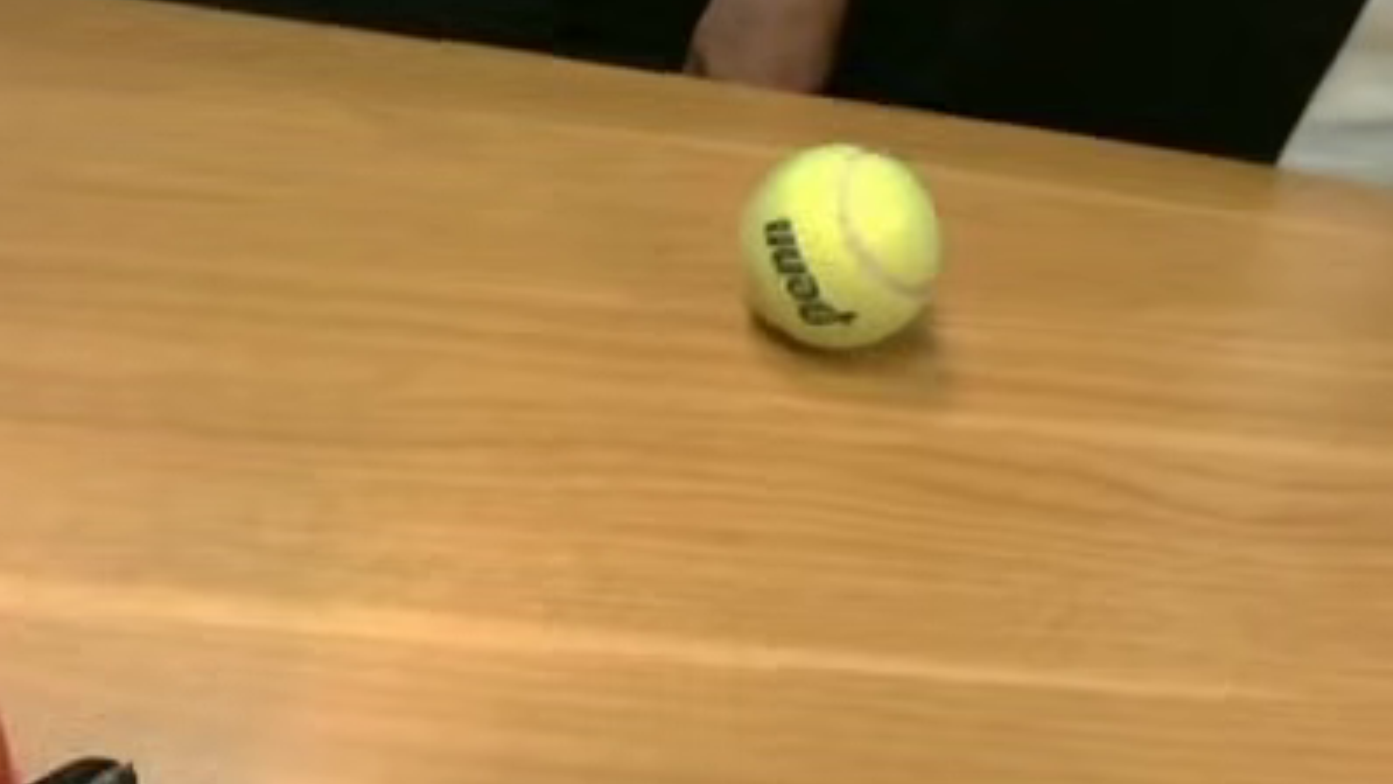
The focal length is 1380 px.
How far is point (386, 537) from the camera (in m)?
0.336
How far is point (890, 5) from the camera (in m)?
0.674
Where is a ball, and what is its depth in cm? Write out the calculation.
Position in the image: (845, 239)
Opposite edges: (840, 145), (840, 351)
Size in the image = 351 − 145 = 206 px
True size ≈ 6.4 cm
Depth = focal length × true size ÷ size in the image = 1380 × 6.4 ÷ 206 = 42.9 cm
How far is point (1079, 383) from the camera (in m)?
0.459
